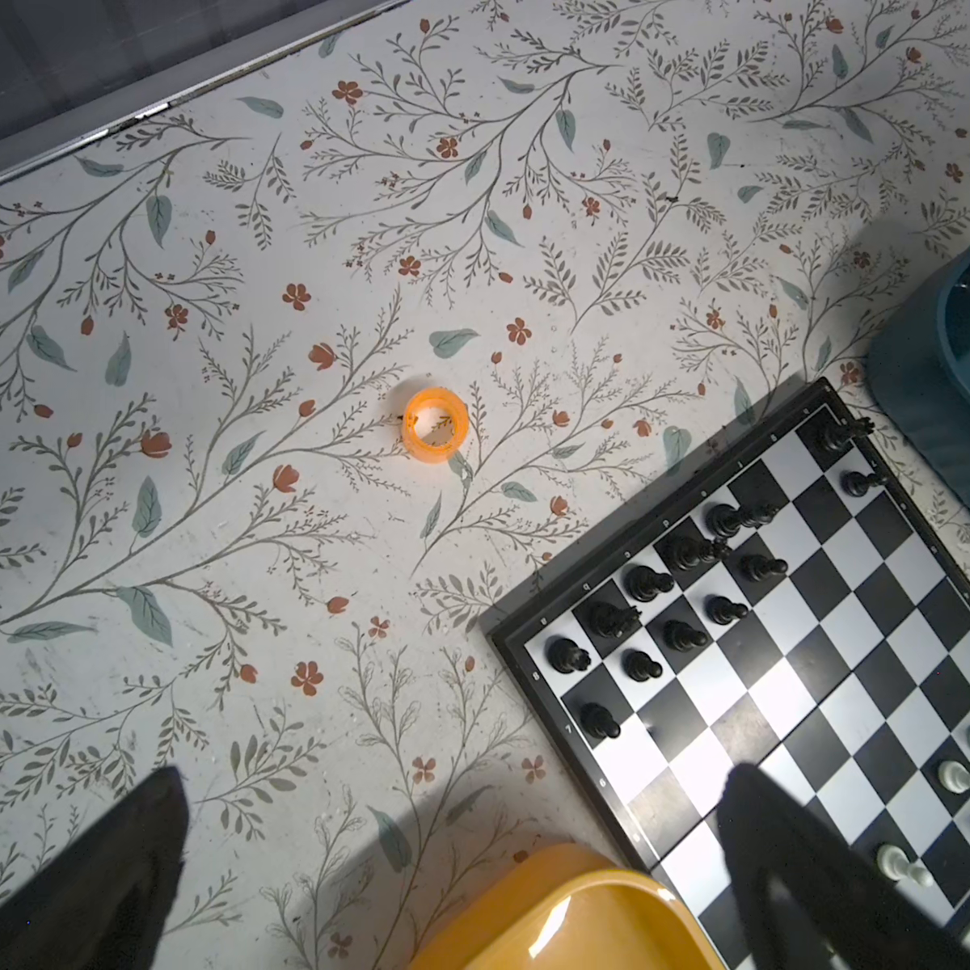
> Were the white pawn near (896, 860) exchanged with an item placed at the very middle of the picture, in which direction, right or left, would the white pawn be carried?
left
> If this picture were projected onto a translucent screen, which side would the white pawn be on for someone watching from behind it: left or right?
left
